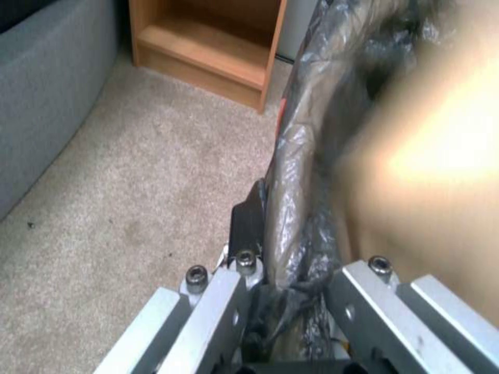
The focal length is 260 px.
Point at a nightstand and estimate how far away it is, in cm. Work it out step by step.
Pixel: (208, 57)
Endpoints: (133, 56), (274, 56)
Size in the image = 274 - 133 = 141 px
True size ≈ 39.8 cm
Depth = focal length · true size / size in the image = 260 · 39.8 / 141 = 73.4 cm
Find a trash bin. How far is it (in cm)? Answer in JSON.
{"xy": [296, 171], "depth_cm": 11.3}
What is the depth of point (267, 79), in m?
0.683
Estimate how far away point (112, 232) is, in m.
0.454
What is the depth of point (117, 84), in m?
0.667
